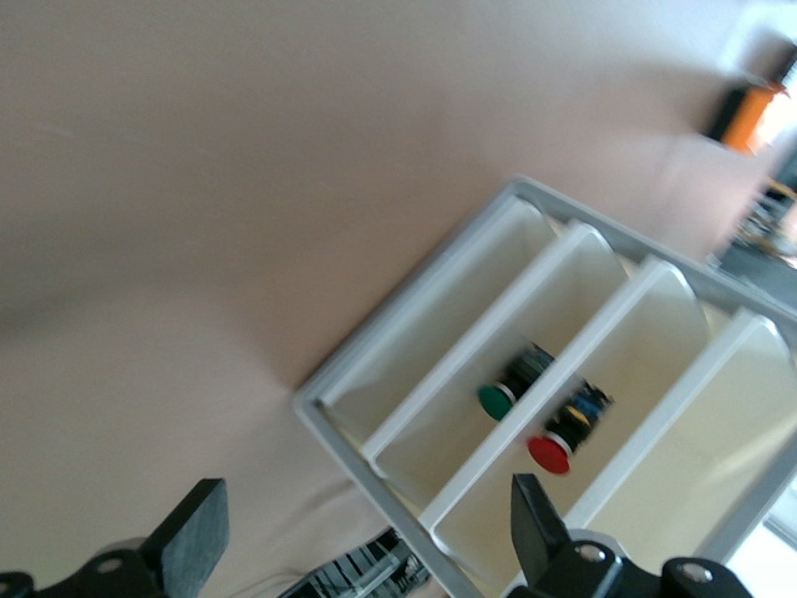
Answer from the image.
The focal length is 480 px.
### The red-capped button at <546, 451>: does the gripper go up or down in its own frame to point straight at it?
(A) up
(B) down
B

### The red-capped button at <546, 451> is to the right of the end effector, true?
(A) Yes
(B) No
A

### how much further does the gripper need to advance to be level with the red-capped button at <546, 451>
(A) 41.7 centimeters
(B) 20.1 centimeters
B

